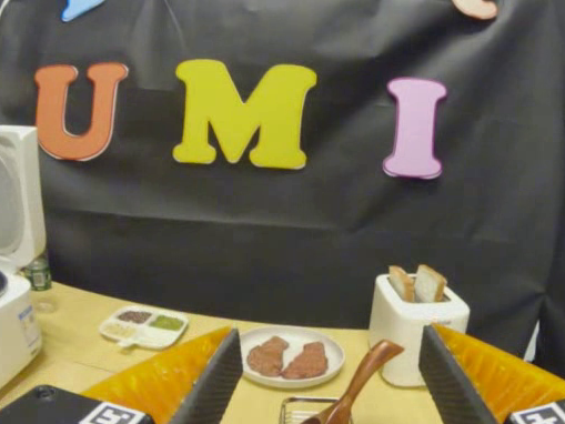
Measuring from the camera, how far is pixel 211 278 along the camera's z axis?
95.0cm

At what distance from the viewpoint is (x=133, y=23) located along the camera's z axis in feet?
2.72

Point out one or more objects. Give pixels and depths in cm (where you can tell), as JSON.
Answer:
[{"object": "water bottle", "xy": [39, 278]}, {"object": "white toaster", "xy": [414, 318], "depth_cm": 46.7}, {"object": "wooden spoon", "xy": [346, 397], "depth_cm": 32.6}]

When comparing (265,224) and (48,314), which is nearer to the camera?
(48,314)

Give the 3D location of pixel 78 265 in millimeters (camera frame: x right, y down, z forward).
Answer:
(-613, 187, 925)

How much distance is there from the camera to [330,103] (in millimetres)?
882

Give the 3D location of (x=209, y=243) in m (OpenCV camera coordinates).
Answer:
(-0.198, 0.097, 0.940)

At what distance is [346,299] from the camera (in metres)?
0.94

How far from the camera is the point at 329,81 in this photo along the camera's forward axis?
87.2 cm

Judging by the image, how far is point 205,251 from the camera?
37.09 inches

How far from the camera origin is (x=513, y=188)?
0.86 metres

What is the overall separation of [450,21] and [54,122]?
1.22 meters

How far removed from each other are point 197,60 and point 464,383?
3.189 feet

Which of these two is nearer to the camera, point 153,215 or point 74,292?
point 74,292

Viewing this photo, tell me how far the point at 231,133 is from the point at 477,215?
726 mm

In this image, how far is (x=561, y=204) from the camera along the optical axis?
2.735ft

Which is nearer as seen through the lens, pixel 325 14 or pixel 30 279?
pixel 30 279

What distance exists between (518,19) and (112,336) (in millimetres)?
1469
